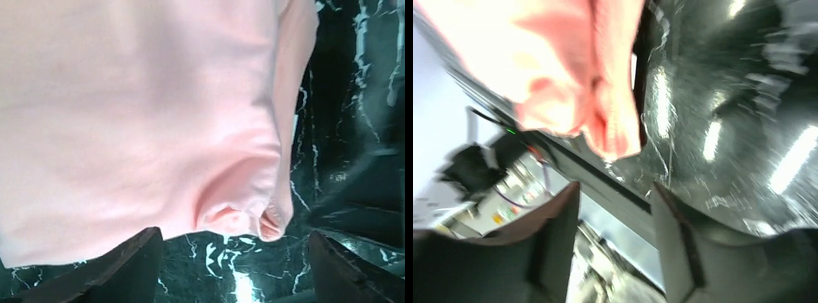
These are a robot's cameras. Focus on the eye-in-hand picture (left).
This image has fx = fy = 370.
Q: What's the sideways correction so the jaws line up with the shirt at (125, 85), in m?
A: left 0.066 metres
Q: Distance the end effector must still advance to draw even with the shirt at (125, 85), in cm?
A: about 10.5 centimetres
